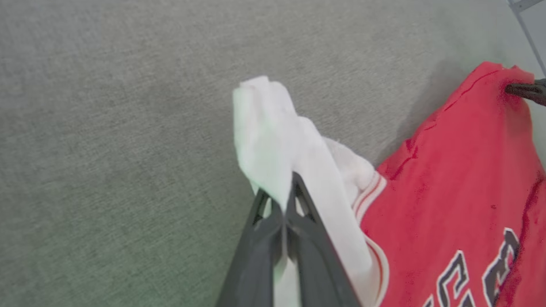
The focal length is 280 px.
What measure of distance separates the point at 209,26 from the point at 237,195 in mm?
109

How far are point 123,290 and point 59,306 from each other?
25mm

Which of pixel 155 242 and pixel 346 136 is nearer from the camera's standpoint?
pixel 155 242

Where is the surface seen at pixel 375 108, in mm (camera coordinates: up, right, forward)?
(36, 82, 221)

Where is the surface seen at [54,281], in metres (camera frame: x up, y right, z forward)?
(-0.055, -0.093, 0.124)

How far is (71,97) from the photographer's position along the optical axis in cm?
14.3

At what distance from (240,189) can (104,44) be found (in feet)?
0.359

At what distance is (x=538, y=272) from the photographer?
0.257 m

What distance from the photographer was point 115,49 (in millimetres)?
156

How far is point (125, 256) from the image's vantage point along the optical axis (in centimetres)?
13.6

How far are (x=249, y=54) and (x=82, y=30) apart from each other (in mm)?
94

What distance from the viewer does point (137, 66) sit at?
159mm

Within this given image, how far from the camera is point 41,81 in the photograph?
140mm

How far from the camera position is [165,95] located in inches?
6.34

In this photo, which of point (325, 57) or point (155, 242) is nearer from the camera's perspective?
point (155, 242)

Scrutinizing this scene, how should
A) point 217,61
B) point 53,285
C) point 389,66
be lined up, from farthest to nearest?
point 389,66
point 217,61
point 53,285

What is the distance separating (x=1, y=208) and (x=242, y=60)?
0.142 m

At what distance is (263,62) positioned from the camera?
0.189 m

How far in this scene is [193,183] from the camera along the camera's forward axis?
0.506ft

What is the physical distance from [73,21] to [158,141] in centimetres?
7.8

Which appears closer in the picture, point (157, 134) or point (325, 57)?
point (157, 134)

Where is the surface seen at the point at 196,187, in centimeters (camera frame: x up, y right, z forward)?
(-1.8, -4.1, 15.4)

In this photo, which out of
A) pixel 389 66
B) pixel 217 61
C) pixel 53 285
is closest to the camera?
pixel 53 285
